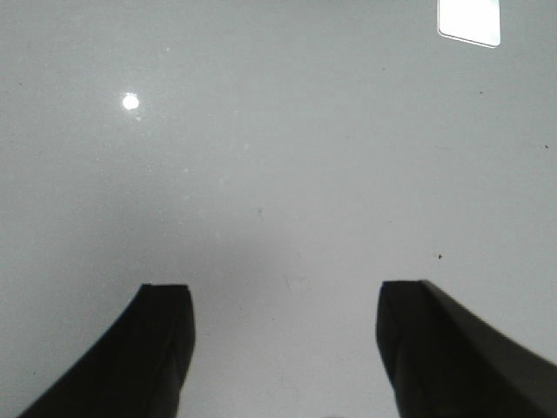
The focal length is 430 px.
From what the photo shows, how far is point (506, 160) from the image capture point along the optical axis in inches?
15.35

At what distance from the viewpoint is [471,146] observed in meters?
0.389

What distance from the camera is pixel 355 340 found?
12.38 inches

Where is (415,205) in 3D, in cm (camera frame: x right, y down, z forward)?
(11.7, 0.5, 36.0)

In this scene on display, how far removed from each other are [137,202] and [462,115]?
11.73 inches

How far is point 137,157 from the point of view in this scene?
1.104 feet

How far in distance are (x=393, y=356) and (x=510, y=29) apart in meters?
0.462

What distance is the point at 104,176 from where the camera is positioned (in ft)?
1.074

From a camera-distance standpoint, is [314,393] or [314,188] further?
[314,188]

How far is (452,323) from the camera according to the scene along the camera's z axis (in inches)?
3.45

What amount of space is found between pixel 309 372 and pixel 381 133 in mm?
207

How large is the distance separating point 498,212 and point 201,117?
26.4 centimetres

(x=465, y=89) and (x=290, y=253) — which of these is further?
(x=465, y=89)

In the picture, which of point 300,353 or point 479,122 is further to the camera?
point 479,122

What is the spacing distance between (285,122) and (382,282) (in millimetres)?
154

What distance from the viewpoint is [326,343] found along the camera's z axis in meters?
0.311

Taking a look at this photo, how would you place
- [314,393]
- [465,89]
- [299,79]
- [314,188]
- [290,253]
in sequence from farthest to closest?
1. [465,89]
2. [299,79]
3. [314,188]
4. [290,253]
5. [314,393]

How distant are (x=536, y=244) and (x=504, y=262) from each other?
37 mm

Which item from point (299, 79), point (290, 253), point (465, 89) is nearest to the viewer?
point (290, 253)

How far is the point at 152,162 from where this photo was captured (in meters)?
0.337

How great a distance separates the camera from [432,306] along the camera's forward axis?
0.318ft

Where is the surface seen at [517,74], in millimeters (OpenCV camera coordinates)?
(239, -123, 428)

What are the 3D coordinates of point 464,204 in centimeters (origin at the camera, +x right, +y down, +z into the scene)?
(16.1, 0.4, 36.7)
